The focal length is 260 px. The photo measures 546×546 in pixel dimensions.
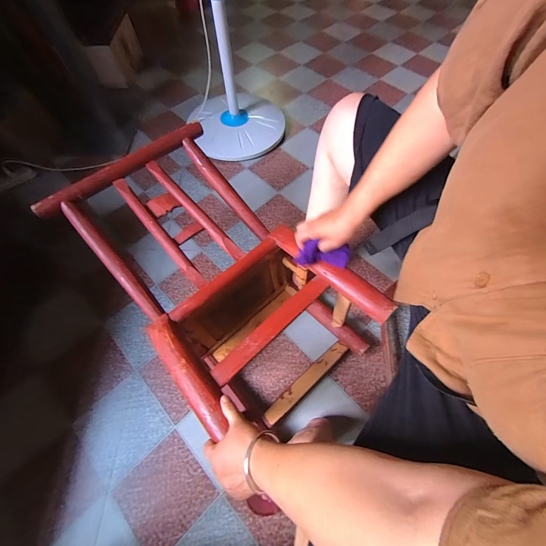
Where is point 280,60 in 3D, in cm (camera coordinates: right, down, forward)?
(4.2, -117.5, 141.6)

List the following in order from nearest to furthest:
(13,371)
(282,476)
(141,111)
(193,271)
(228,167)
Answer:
(282,476), (193,271), (13,371), (228,167), (141,111)

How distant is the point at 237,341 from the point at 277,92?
4.141 feet

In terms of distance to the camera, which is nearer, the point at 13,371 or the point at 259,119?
the point at 13,371

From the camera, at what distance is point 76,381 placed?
70.3cm

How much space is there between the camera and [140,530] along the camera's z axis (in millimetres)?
557

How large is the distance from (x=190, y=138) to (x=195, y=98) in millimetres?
808

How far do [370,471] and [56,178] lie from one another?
1530 mm

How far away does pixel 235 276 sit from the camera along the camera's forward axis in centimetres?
56.7

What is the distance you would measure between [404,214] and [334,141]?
0.200 m

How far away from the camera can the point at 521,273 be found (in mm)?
155

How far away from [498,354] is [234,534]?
684 millimetres

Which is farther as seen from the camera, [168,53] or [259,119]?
[168,53]

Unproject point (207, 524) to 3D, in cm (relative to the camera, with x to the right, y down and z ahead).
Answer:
(-14.4, 55.1, 56.0)

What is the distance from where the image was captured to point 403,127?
35.0 centimetres

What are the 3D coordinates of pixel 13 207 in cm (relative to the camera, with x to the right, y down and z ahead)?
(-107.7, -27.3, 106.1)

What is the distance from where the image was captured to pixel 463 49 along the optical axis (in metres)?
0.255

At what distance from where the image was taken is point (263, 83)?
132.1cm

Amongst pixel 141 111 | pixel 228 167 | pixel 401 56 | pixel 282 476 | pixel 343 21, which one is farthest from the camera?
pixel 343 21

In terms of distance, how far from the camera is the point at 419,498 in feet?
0.576

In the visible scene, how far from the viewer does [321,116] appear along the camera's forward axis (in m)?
1.215

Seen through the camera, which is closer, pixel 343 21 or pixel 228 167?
pixel 228 167

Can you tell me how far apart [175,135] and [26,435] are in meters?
0.826
